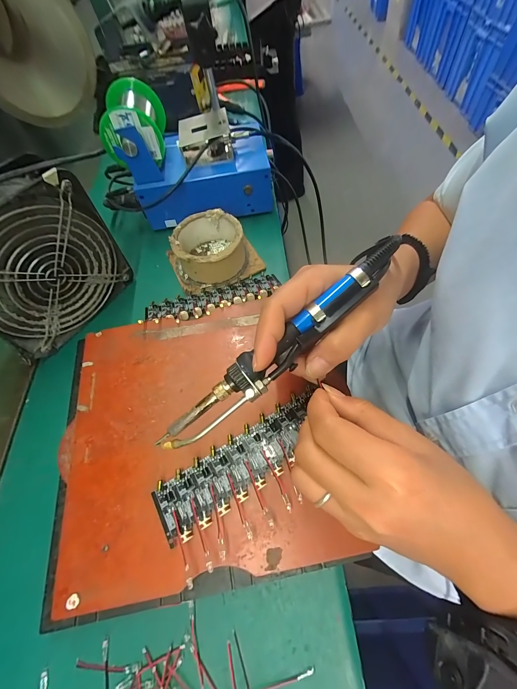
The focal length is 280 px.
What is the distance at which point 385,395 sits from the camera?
1.080 ft

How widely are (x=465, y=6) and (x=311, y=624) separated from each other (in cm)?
260.0

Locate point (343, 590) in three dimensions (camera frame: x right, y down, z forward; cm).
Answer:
(6.5, 18.7, 21.3)

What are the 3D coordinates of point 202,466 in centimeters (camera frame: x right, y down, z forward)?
(-4.4, 9.7, 22.3)

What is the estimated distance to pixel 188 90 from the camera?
1.546 feet

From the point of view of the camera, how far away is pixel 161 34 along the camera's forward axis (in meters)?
0.461

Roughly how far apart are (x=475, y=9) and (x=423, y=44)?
0.542 m

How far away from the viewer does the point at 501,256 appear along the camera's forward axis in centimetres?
18.2

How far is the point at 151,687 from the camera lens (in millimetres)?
193

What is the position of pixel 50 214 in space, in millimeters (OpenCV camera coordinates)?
(-187, -117, 251)

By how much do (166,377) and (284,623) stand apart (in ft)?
0.699

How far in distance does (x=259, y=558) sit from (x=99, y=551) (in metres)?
0.118

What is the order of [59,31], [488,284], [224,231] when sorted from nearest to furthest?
1. [488,284]
2. [224,231]
3. [59,31]

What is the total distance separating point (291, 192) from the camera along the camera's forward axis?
1.727 feet

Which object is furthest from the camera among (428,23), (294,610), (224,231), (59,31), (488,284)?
(428,23)

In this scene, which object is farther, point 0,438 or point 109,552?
point 0,438

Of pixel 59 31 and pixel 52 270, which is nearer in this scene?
pixel 52 270

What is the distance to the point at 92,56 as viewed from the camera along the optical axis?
1.560 ft

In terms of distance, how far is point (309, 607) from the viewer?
0.209 metres

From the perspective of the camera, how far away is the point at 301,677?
192 mm

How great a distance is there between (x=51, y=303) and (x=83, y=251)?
6.4 cm

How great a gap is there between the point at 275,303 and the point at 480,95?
218.1 centimetres

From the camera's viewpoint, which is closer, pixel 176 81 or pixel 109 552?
pixel 109 552
